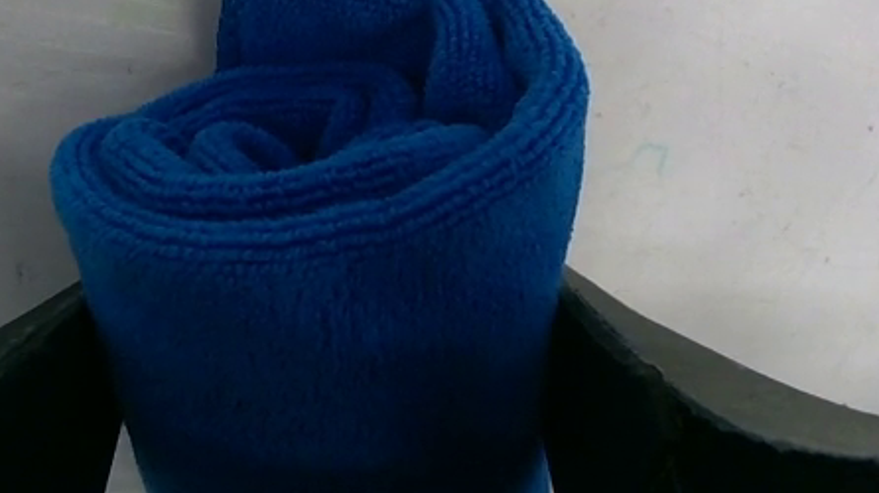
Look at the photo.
**Question:** How far are the pincers' tips from the blue cloth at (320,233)?
**Answer:** I'd put it at 6.6 centimeters.

